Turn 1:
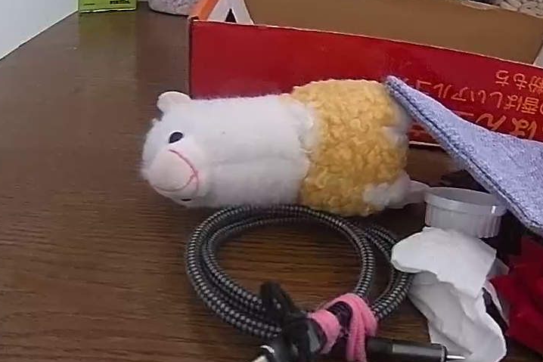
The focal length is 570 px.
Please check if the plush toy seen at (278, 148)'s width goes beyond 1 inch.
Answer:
yes
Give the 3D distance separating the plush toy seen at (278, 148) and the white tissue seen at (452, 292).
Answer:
approx. 3.5 inches
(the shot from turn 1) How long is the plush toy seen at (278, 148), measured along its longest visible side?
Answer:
approx. 4.5 inches
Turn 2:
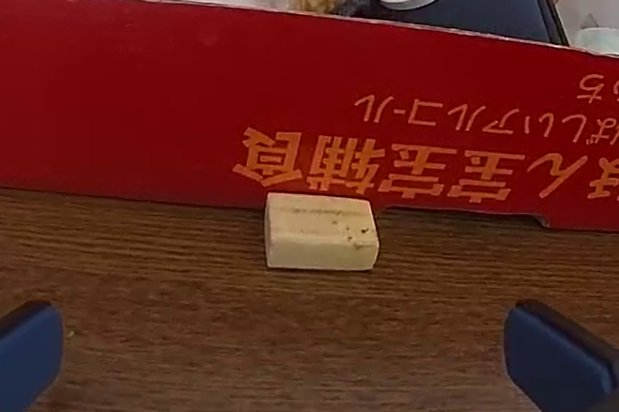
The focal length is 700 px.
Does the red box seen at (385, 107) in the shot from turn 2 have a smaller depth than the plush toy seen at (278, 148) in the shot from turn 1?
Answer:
yes
